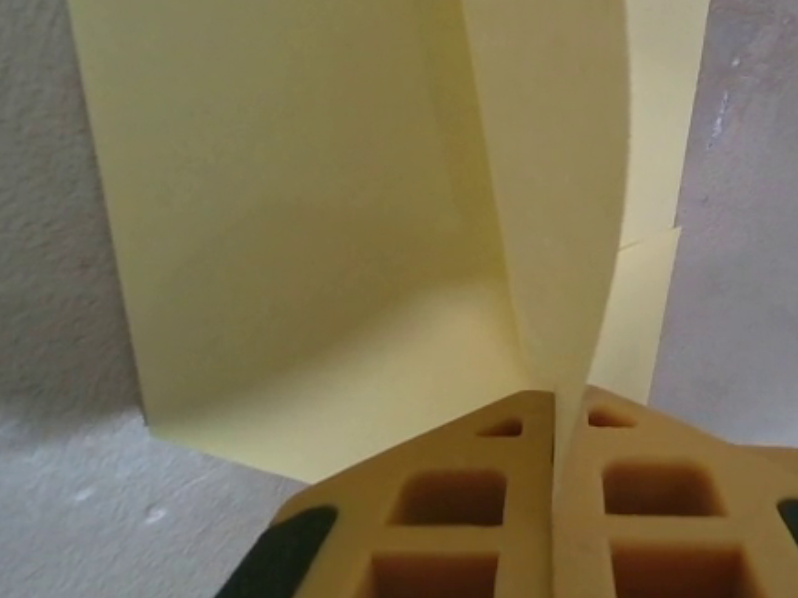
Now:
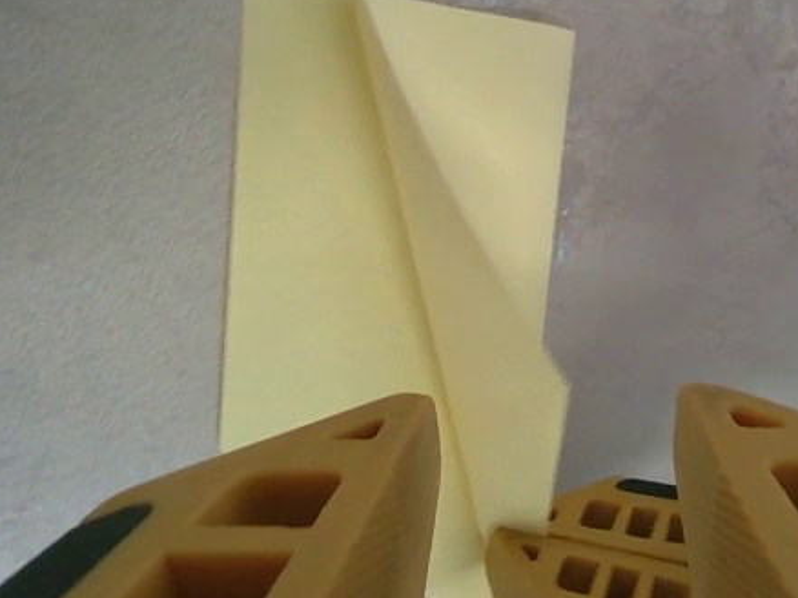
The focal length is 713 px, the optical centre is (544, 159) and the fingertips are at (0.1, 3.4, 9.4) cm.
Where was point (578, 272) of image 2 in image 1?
[735, 154]
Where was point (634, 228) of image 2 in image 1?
out of view
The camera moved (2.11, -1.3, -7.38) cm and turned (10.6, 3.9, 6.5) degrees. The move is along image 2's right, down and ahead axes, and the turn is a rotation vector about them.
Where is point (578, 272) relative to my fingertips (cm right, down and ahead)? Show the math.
Same point in image 1: (735, 154)
Lens distortion: small
Without the rotation = (735, 154) rotated by (-10.6, -3.9, -6.5) degrees = (692, 267)
Shift in x = 692 - 578 = 114 px
Pixels from centre = 692 - 544 = 148 px
Depth = (focal length * move right - pixels from centre * move ahead) / shift = (713 * 2.11 - 148 * (-7.38)) / 114 = (1504.43 - (-1092.24)) / 114 = 2596.67 / 114 = 22.8 cm
Right of the camera = (x - centre x) * depth / focal length = (578 - 544) * 22.8 / 713 = 1.1 cm
Down from the camera = (y - centre y) * depth / focal length = (272 - 159) * 22.8 / 713 = 3.6 cm
From the fingertips = (right, down, depth) - fingertips = (1.1, 3.6, 22.8) - (0.1, 3.4, 9.4) = (1.0, 0.2, 13.4) cm
Between the fingers? no
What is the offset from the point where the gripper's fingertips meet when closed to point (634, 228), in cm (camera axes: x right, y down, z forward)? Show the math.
Same point in image 1: out of view, so can't triangulate
Depth by eye ~ 24.8 cm
Right of the camera = (x - centre x) * depth / focal length = (634 - 544) * 24.8 / 713 = 3.1 cm
Down from the camera = (y - centre y) * depth / focal length = (228 - 159) * 24.8 / 713 = 2.4 cm
From the fingertips = (right, down, depth) - fingertips = (3.1, 2.4, 24.8) - (0.1, 3.4, 9.4) = (3.0, -1.0, 15.4) cm
Between the fingers? no
